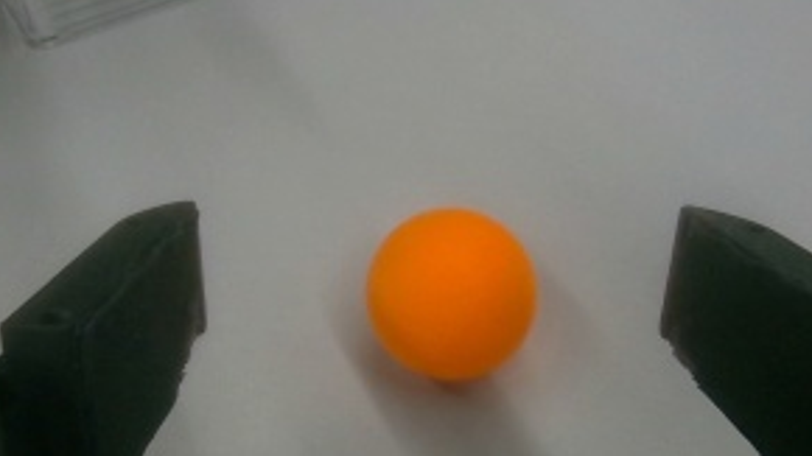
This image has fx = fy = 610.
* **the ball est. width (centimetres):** 3.8
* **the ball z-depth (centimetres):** 13.0
